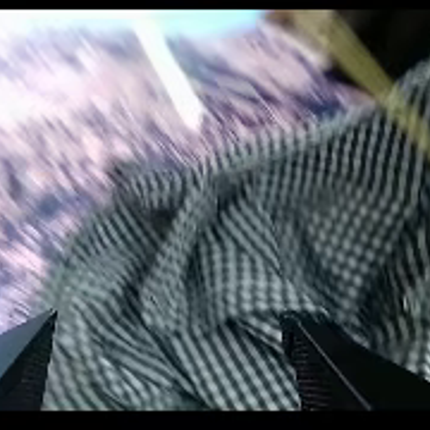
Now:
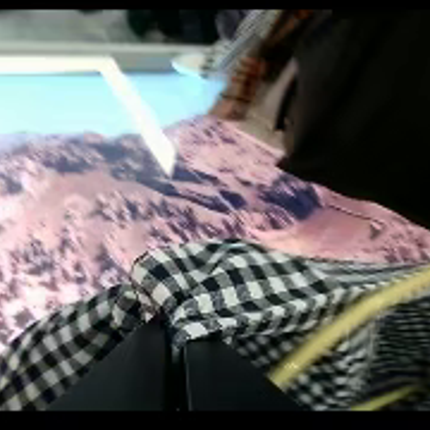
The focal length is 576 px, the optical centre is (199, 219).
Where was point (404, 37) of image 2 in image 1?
out of view
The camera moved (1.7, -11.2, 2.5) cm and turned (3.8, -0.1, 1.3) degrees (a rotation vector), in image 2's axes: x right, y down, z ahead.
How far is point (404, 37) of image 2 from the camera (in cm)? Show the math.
Match in image 1: out of view, so can't triangulate
Depth by eye ≈ 68.8 cm
